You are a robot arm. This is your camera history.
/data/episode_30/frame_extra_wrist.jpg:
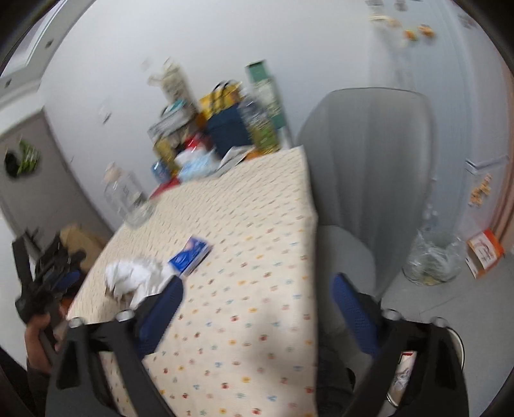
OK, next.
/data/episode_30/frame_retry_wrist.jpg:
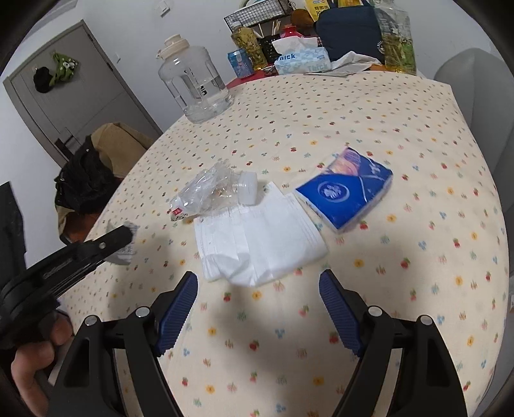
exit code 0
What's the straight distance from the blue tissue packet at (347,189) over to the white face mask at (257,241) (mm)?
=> 83 millimetres.
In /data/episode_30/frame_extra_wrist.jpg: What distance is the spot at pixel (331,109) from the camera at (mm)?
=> 514 millimetres.
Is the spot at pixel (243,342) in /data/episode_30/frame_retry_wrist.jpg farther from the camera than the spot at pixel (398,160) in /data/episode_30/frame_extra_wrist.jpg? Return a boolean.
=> False
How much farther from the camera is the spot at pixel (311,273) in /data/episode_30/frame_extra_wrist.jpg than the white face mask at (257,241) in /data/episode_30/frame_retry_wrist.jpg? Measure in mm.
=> 89 millimetres.
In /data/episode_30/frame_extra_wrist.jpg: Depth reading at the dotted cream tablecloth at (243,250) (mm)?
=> 309 millimetres.
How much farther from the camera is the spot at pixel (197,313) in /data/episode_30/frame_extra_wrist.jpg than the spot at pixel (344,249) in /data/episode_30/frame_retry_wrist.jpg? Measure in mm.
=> 104 millimetres.
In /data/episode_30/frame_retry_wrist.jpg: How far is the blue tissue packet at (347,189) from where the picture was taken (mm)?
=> 141 millimetres.
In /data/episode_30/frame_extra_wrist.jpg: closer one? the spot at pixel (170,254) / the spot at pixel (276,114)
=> The spot at pixel (170,254).
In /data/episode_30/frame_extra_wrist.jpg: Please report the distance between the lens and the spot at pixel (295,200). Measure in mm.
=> 369 millimetres.
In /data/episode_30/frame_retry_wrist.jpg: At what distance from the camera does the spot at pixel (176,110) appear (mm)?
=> 1327 millimetres.
